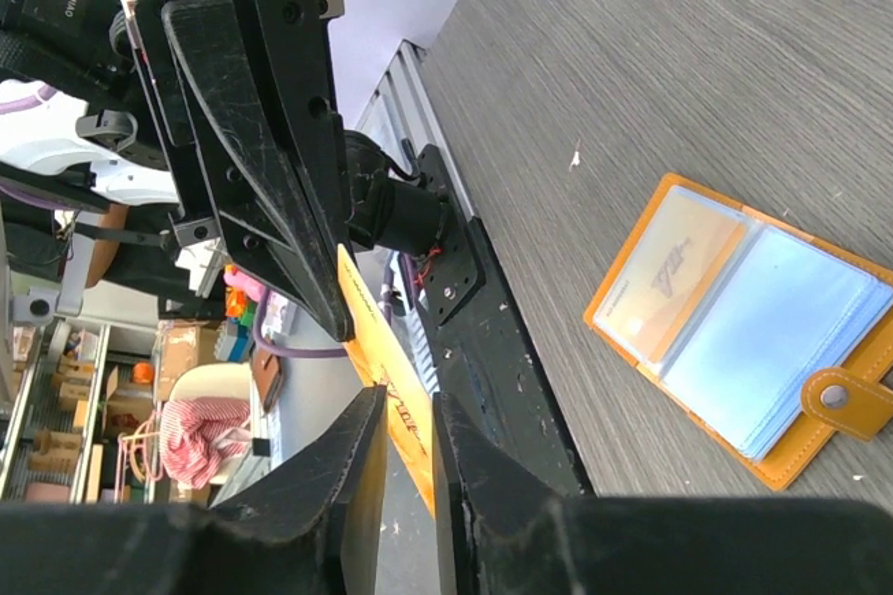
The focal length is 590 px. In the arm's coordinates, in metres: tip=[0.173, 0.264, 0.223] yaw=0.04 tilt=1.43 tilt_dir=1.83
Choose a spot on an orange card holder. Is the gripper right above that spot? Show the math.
Orange card holder: pixel (849, 404)
Going straight down, the gripper lands at: (815, 482)
Gap right in the picture ≈ 0.035 m
Gap up in the picture ≈ 0.020 m
Picture right, in the arm's axes = (cos(yaw), sin(yaw)) = (cos(0.04), sin(0.04)) = (0.999, 0.040)
Picture up, in the arm's axes = (-sin(yaw), cos(yaw)) = (-0.040, 0.999)
Move = gap right × picture right + gap up × picture up = 0.035 × (0.999, 0.040) + 0.020 × (-0.040, 0.999) = (0.034, 0.021) m
Goal = tip + move = (0.173, 0.264) + (0.034, 0.021) = (0.207, 0.285) m
Distance to move = √(0.034² + 0.021²) = 0.040 m
Lined up (within 0.02 m)? 0.040 ≥ 0.02, so no
